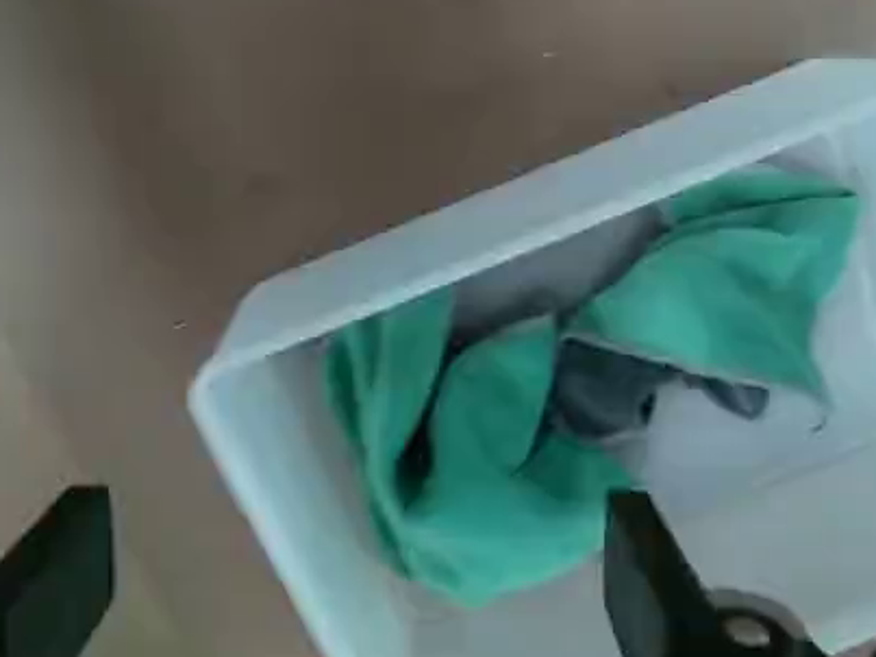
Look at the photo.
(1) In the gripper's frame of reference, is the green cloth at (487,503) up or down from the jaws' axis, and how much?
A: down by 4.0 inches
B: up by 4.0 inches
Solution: A
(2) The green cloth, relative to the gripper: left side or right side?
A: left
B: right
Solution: B
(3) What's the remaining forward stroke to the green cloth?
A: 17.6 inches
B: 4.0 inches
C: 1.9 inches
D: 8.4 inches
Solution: D
